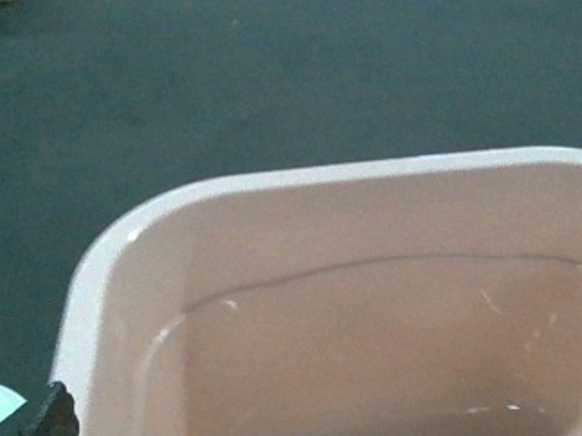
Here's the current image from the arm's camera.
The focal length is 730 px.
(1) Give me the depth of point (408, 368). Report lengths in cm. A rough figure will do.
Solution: Around 33 centimetres.
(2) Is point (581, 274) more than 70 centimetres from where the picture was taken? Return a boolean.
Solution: False
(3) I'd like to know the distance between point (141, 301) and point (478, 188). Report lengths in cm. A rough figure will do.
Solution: Around 14 centimetres.
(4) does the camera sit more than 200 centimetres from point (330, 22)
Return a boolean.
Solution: False
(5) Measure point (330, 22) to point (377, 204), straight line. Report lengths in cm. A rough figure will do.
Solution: Around 60 centimetres.
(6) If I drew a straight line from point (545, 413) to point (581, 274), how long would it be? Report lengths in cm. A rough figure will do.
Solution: Around 8 centimetres.
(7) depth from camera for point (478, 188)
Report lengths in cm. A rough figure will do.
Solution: Around 29 centimetres.
